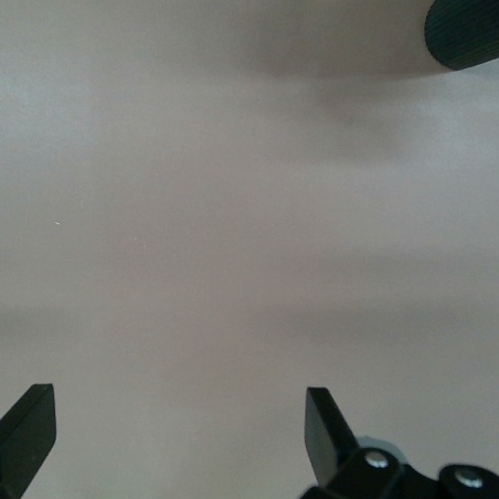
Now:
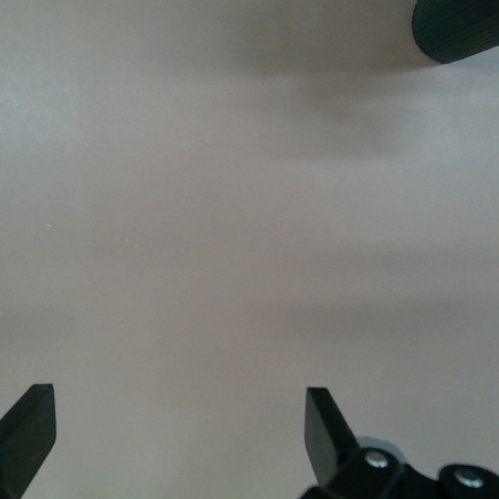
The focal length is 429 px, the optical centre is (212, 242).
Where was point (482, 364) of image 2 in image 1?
[486, 370]
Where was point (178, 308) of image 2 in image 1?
[184, 308]
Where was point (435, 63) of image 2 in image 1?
[447, 70]
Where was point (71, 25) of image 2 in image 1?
[84, 24]
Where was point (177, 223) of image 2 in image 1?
[185, 223]
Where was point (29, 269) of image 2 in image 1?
[36, 266]
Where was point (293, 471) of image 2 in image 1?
[293, 472]
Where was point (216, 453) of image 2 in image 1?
[219, 453]
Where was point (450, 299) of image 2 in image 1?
[456, 305]
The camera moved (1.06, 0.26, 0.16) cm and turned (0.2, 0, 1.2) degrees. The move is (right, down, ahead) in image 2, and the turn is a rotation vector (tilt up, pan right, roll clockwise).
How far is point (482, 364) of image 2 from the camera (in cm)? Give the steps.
In image 1: (486, 370)
Lens distortion: small
With the camera's turn undone = (486, 370) rotated by (-0.2, 0, -1.2) degrees = (489, 366)
Shift in x = 489 - 482 = 7 px, too small to triangulate
Depth by eye ≈ 60.3 cm
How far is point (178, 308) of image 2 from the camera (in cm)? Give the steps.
In image 1: (184, 308)
Lens distortion: small
With the camera's turn undone = (184, 308) rotated by (-0.2, 0, -1.2) degrees = (185, 310)
Shift in x = 185 - 178 = 7 px, too small to triangulate
Depth by eye ≈ 57.3 cm
